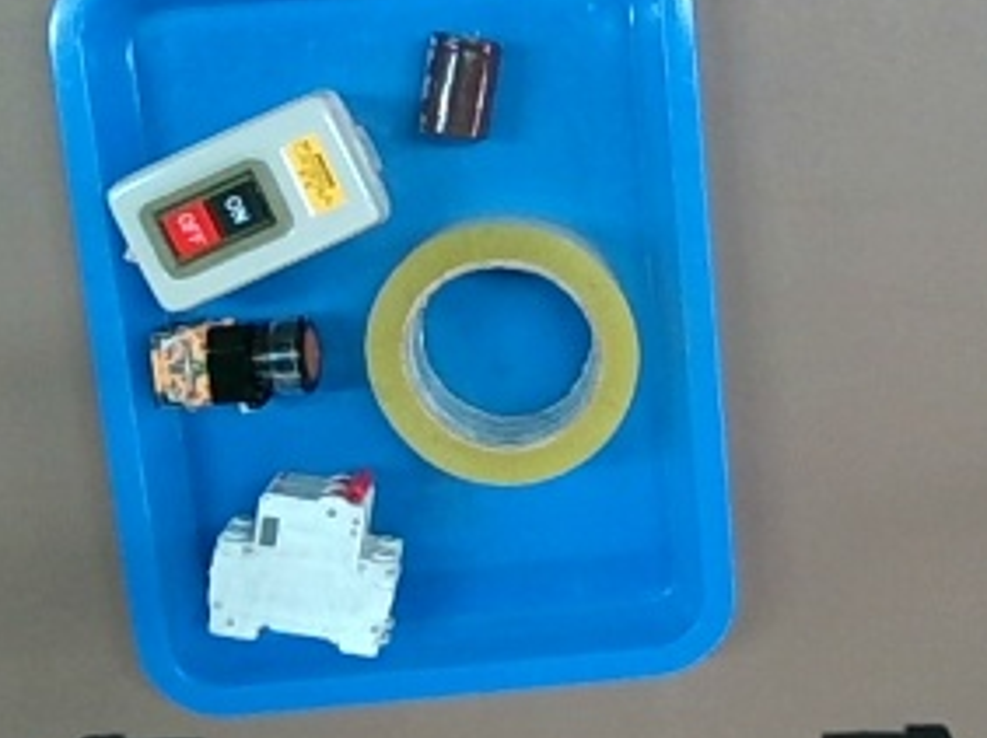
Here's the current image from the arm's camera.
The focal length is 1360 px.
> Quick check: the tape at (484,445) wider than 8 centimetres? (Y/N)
Y.
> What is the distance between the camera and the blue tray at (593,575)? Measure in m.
0.627 metres.
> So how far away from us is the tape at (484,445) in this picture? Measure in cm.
56.5 centimetres.
